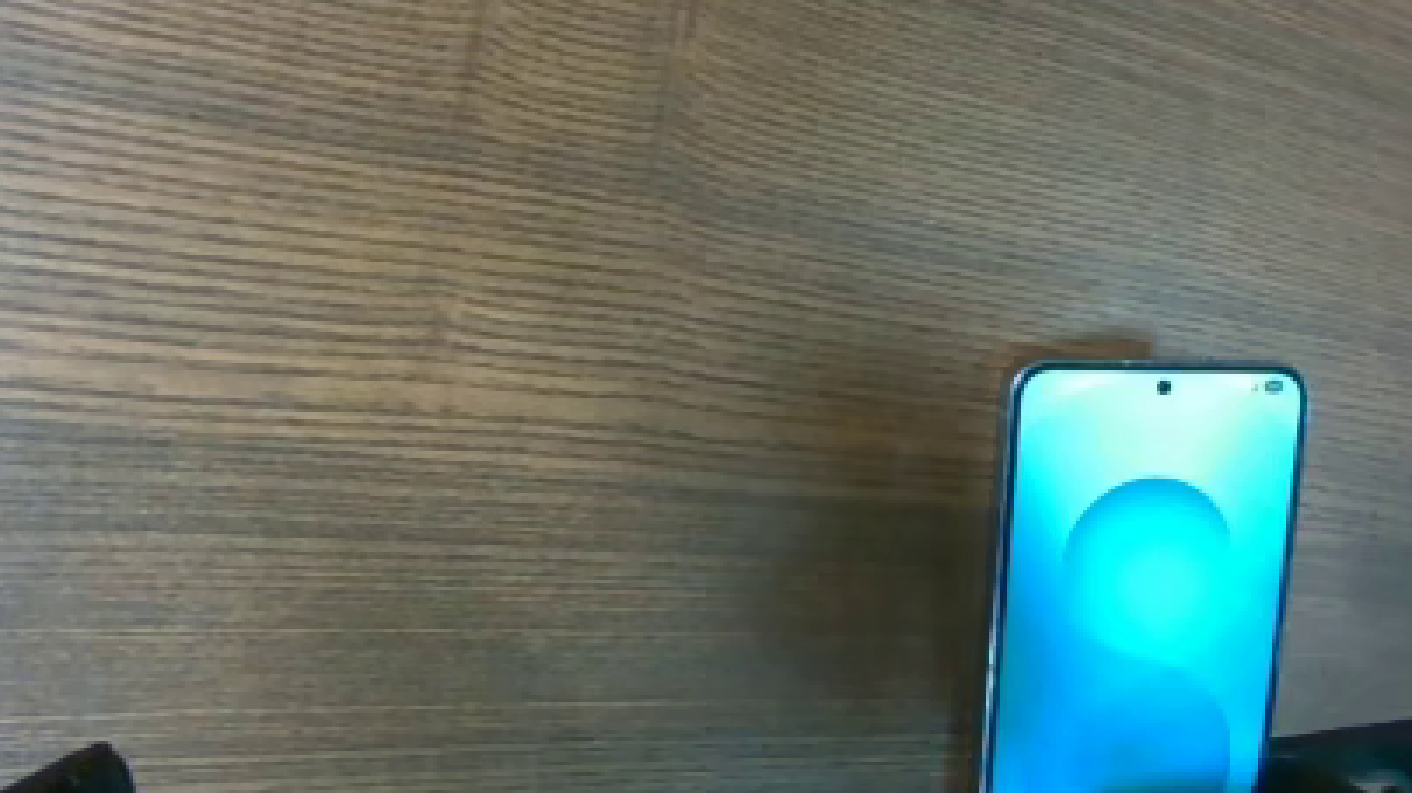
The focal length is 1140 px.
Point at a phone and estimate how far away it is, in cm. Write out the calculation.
Location: (1151, 459)
Edges: (992, 650), (1274, 673)
Span in the image = √((1274 − 992)² + (673 − 650)²) = 283 px
Actual span ≈ 6.4 cm
Depth = focal length × actual span / span in the image = 1140 × 6.4 / 283 = 25.8 cm
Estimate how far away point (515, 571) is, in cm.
21.6
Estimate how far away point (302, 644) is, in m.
0.20
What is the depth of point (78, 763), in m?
0.09
